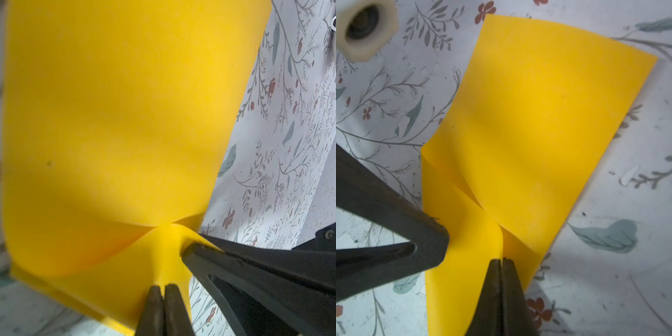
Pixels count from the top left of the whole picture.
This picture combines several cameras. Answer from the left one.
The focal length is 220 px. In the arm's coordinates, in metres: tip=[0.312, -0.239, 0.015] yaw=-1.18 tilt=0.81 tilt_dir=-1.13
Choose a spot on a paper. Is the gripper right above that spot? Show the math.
Paper: pixel (123, 109)
Where the gripper would land: (140, 277)
Gap right in the picture ≈ -0.004 m
Gap up in the picture ≈ 0.072 m
Picture right, in the arm's axes = (cos(yaw), sin(yaw)) = (cos(-1.18), sin(-1.18)) = (0.381, -0.925)
Picture up, in the arm's axes = (-sin(yaw), cos(yaw)) = (0.925, 0.381)
Move = gap right · picture right + gap up · picture up = -0.004 · (0.381, -0.925) + 0.072 · (0.925, 0.381) = (0.065, 0.031) m
Goal = tip + move = (0.312, -0.239) + (0.065, 0.031) = (0.377, -0.208) m
Distance to move = √(0.065² + 0.031²) = 0.072 m
Lined up (within 0.02 m)? 0.072 ≥ 0.02, so no
